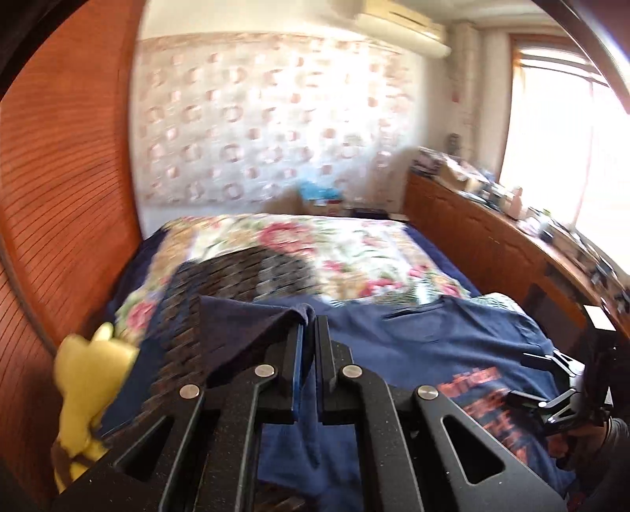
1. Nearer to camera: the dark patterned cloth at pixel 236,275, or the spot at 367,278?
That would be the dark patterned cloth at pixel 236,275.
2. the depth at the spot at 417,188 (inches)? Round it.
Approximately 74 in.
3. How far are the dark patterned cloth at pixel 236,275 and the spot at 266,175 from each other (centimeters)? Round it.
My estimate is 166 cm.
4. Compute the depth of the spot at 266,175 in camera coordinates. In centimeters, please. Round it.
About 174 cm.
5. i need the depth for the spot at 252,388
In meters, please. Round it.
It's 0.06 m away.
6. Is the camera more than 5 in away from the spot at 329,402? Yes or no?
no
